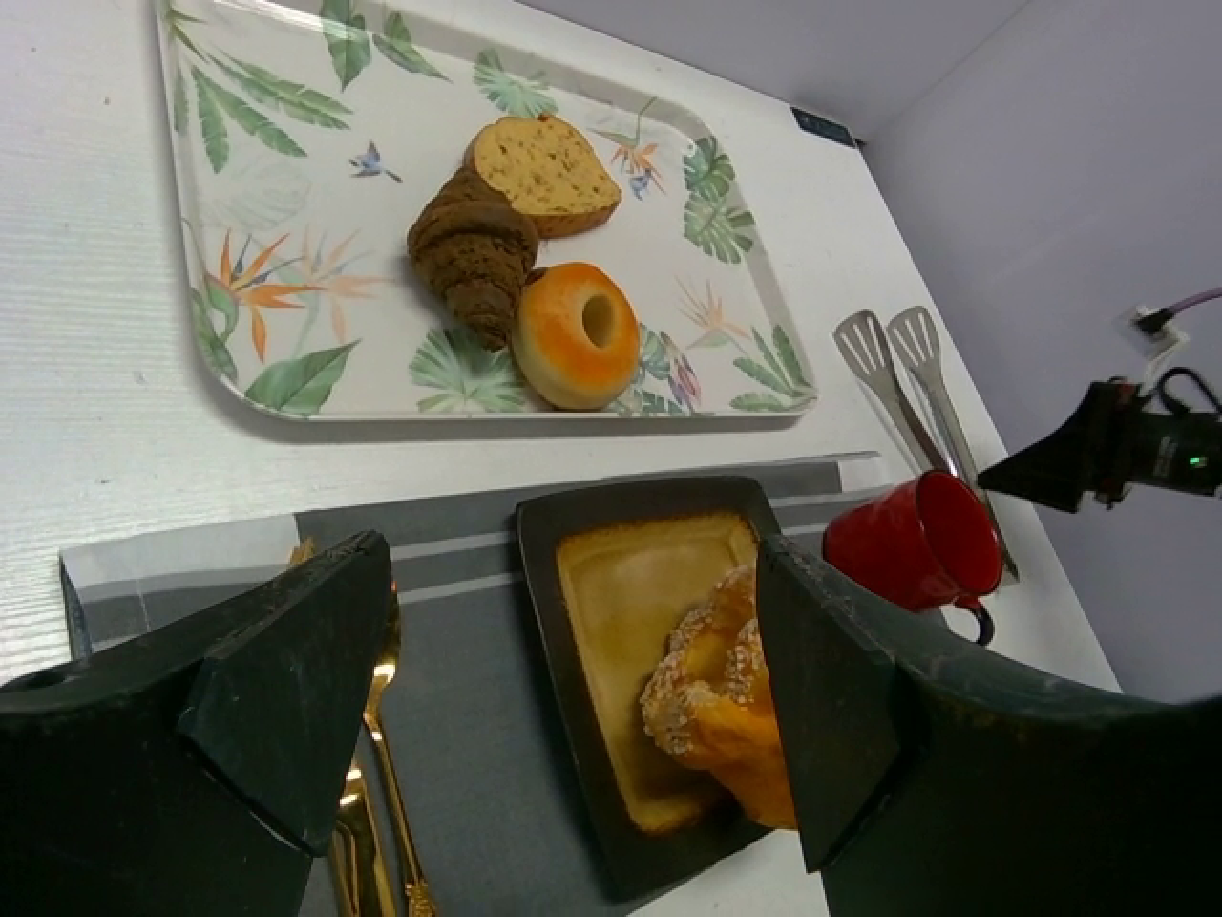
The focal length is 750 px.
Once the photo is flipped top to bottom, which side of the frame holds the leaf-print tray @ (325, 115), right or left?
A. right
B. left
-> B. left
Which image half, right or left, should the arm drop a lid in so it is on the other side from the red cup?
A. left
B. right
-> A. left
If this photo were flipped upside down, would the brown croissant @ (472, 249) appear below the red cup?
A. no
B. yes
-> B. yes
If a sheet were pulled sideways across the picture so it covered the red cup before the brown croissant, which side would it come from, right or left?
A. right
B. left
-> A. right
